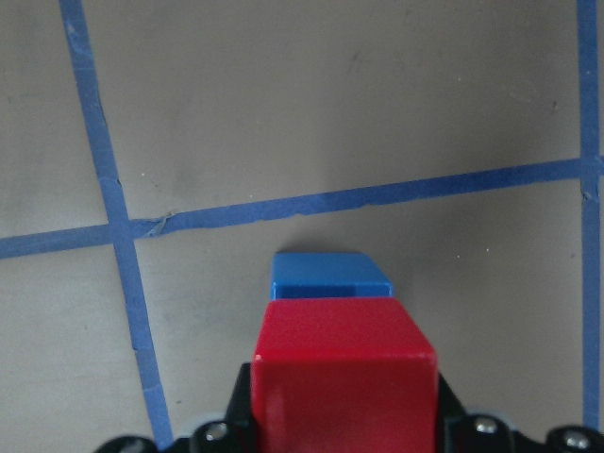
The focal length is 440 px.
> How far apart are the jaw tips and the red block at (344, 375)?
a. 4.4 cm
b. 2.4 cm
a. 4.4 cm
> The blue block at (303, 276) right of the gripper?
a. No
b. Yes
a. No
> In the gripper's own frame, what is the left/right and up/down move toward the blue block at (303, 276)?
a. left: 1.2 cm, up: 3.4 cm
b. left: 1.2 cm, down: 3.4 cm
a. left: 1.2 cm, up: 3.4 cm
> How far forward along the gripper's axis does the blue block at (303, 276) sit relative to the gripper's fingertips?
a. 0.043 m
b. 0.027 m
b. 0.027 m
